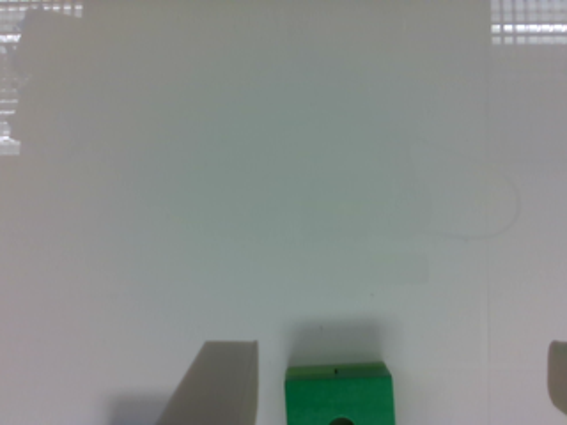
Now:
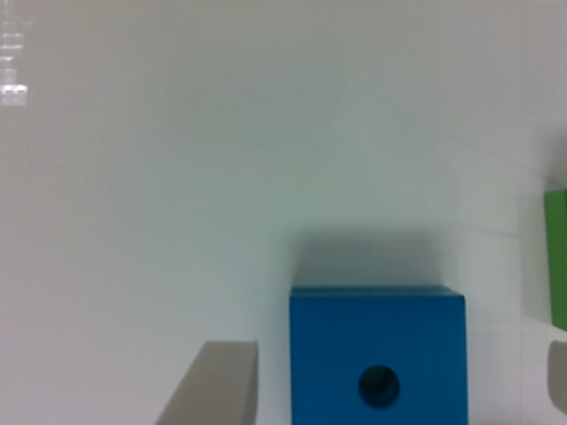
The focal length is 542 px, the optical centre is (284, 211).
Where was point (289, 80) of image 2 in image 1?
[105, 284]
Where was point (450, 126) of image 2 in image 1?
[220, 318]
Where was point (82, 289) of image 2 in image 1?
out of view
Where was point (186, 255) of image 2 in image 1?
[31, 410]
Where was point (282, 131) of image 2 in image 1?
[100, 321]
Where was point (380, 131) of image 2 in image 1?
[170, 321]
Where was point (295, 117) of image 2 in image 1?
[109, 311]
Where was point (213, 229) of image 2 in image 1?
[50, 391]
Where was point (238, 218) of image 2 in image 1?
[68, 384]
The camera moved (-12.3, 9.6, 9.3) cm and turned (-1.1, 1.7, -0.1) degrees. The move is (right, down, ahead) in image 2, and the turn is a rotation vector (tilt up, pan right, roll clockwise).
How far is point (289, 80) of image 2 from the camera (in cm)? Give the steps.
In image 1: (105, 284)
Lens distortion: small
Without the rotation = (105, 284) rotated by (1.1, -1.7, 0.1) degrees = (87, 274)
Shift in x = 87 - 289 = -202 px
Pixels from centre = 87 - 284 = -197 px
Depth = (focal length × move right - pixels from centre × move ahead) / shift = (542 × (-12.3) - (-197) × 9.3) / (-202) = (-6666.6 - (-1832.1)) / (-202) = -4834.5 / (-202) = 23.9 cm
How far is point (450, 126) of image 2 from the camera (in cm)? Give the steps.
In image 1: (220, 318)
Lens distortion: small
Without the rotation = (220, 318) rotated by (1.1, -1.7, 0.1) degrees = (204, 308)
Shift in x = 204 - 450 = -246 px
Pixels from centre = 204 - 284 = -80 px
Depth = (focal length × move right - pixels from centre × move ahead) / shift = (542 × (-12.3) - (-80) × 9.3) / (-246) = (-6666.6 - (-744)) / (-246) = -5922.6 / (-246) = 24.1 cm
